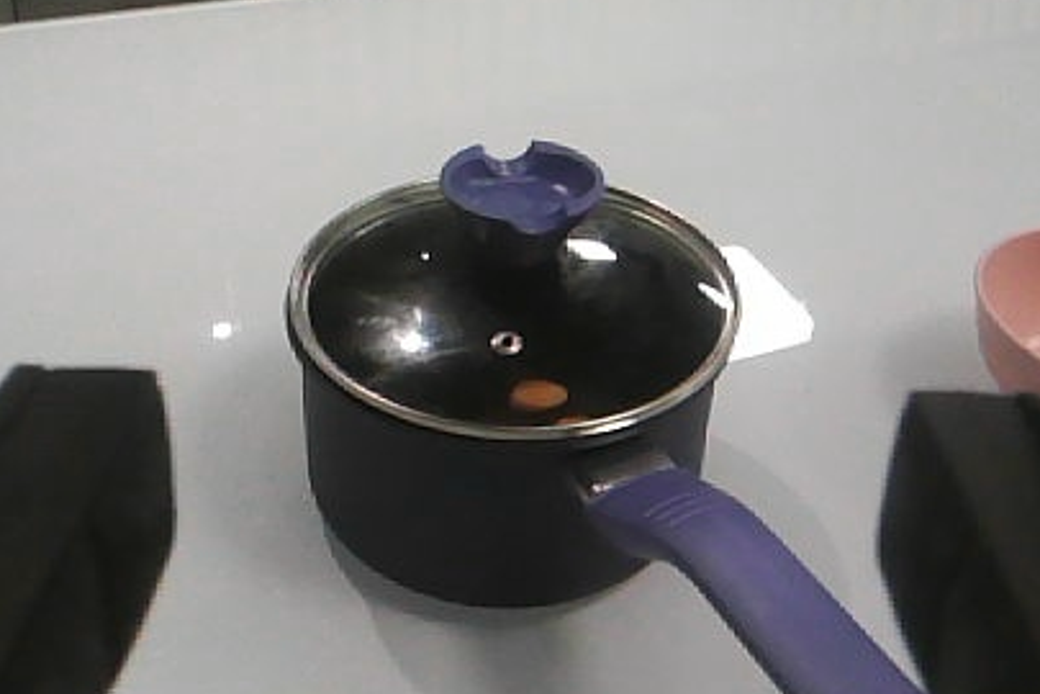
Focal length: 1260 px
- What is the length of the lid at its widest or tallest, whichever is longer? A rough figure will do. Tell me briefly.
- It's about 169 mm long.
